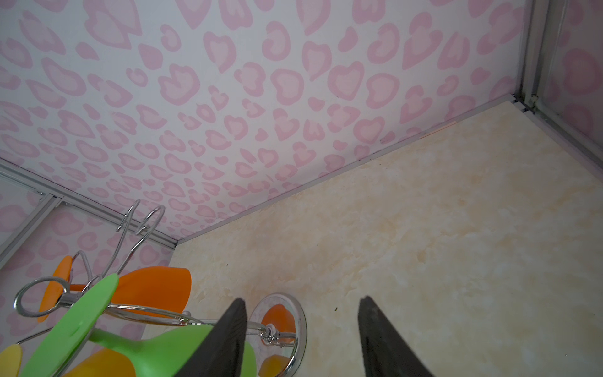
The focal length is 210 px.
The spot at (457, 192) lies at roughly 15.0 inches from the camera.
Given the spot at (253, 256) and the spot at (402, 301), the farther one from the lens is the spot at (253, 256).
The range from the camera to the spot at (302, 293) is 17.6 inches.
